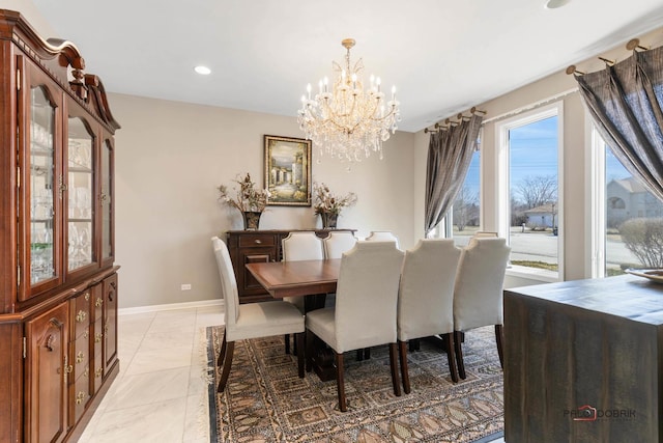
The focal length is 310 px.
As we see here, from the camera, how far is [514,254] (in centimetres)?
385

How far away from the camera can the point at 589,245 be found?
9.70 ft

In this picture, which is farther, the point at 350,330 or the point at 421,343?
the point at 421,343

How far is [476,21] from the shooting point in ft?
7.92

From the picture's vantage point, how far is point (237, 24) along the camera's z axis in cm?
245

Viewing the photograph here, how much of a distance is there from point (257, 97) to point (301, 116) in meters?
1.23

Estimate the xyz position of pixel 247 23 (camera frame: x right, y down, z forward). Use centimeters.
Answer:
(-67, -156, 244)

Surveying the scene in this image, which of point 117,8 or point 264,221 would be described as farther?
point 264,221

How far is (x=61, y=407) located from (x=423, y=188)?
5068mm

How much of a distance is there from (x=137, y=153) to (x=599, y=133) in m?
5.06

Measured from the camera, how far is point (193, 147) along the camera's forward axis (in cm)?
423

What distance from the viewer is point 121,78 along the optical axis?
3453mm

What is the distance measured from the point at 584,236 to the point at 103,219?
4169 mm

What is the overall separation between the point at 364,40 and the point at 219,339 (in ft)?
10.3

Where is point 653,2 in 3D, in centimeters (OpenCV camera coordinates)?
(229, -155, 220)

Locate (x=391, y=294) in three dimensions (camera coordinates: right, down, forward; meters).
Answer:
(0.41, 0.50, 2.11)

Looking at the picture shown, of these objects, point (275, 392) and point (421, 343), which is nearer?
point (275, 392)

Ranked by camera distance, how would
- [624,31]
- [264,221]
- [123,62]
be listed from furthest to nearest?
1. [264,221]
2. [123,62]
3. [624,31]

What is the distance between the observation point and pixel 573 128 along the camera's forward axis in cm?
310

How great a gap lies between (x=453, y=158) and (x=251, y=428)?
160 inches

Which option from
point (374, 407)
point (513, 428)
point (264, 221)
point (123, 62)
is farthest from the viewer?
point (264, 221)

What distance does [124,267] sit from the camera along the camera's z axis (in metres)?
3.94

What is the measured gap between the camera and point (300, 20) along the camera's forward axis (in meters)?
2.39
